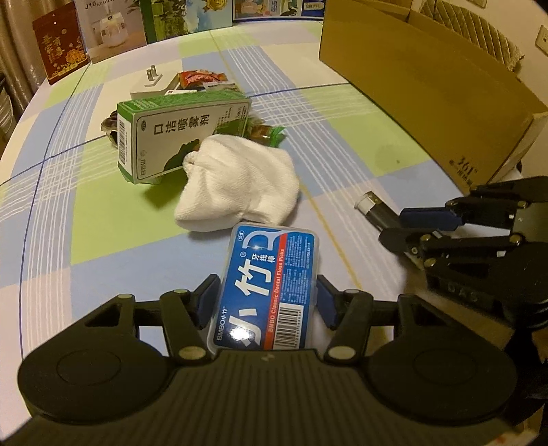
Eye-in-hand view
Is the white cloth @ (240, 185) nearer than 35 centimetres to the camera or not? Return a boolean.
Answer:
true
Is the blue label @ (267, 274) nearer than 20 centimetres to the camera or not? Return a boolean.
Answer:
true
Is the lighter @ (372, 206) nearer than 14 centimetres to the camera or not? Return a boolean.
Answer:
false
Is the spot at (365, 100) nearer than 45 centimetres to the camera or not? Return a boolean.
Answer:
true
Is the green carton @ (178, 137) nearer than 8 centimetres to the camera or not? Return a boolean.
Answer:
false
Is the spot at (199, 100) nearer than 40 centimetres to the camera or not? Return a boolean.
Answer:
true
